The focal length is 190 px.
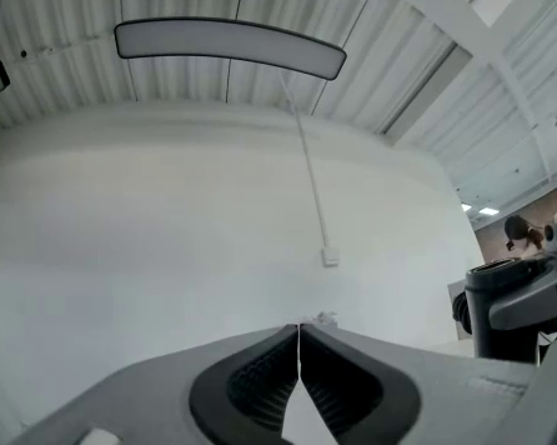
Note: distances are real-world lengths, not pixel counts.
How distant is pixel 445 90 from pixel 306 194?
1636 mm

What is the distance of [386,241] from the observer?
1.12 m

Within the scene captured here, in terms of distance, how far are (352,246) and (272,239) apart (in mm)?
476

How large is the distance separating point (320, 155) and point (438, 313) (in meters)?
1.45

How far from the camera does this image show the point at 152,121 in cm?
122.9

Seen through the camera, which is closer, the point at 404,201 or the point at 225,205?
the point at 225,205

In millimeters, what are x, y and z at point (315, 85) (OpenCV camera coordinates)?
(280, -1161, 1387)

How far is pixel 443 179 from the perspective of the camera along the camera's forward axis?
180.5 centimetres

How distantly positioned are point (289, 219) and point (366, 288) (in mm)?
586

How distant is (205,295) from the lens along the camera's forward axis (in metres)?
0.79

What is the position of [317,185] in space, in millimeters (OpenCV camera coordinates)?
(257, -247, 1221)

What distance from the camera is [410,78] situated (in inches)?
48.54

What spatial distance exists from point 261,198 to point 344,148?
3.022ft

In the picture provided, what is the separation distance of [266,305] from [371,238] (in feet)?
2.52

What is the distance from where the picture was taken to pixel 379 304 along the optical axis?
907mm

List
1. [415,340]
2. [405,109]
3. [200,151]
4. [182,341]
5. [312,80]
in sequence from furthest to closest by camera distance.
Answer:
[405,109]
[312,80]
[200,151]
[415,340]
[182,341]

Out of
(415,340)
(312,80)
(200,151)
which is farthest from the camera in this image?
(312,80)

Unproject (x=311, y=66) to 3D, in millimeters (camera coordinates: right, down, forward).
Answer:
(162, -892, 901)

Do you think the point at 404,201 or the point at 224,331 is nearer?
the point at 224,331

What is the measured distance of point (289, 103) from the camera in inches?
60.42

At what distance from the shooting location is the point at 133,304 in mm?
702

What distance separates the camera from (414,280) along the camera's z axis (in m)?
1.02

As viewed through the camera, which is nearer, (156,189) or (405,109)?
(156,189)
